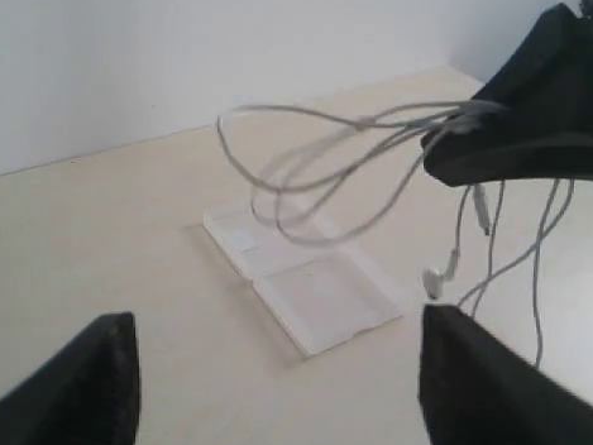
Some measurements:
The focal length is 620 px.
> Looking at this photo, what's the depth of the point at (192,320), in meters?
Looks like 0.508 meters.
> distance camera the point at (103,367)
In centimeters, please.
It's about 9.7 centimeters away.
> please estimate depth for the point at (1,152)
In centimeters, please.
Looks like 60.0 centimeters.
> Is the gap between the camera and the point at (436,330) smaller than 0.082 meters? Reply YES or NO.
NO
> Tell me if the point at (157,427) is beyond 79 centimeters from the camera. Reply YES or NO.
NO
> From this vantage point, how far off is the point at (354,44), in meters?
The depth is 0.817 meters.
